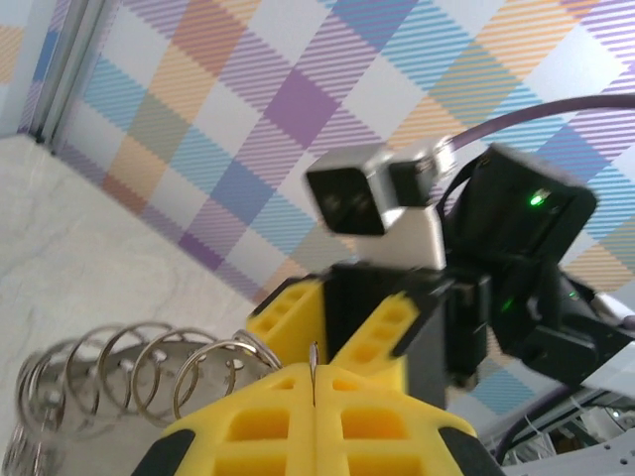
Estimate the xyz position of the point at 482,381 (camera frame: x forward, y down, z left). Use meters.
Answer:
(0.741, 0.272, -0.327)

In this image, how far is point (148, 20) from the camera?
584 mm

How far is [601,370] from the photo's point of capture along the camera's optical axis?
26.3cm

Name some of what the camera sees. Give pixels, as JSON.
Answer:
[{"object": "keyring", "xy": [139, 372]}]

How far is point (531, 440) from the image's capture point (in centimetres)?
73.8

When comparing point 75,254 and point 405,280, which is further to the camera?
point 75,254

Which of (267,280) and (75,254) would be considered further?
(267,280)

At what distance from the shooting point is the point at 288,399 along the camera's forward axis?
0.073 meters

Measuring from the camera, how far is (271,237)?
69.9 centimetres

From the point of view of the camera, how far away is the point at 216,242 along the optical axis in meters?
0.723

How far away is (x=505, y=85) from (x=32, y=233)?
2.182 ft

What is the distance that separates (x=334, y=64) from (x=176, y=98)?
0.262 metres

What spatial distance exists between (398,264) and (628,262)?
0.593m

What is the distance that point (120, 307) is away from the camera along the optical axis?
19.91 inches

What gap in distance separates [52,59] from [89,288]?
0.375m

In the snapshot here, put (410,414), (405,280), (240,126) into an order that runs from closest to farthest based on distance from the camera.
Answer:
1. (410,414)
2. (405,280)
3. (240,126)

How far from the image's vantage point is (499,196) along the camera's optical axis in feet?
0.768

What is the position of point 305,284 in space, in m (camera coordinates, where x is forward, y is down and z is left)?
(0.210, 0.024, 0.004)
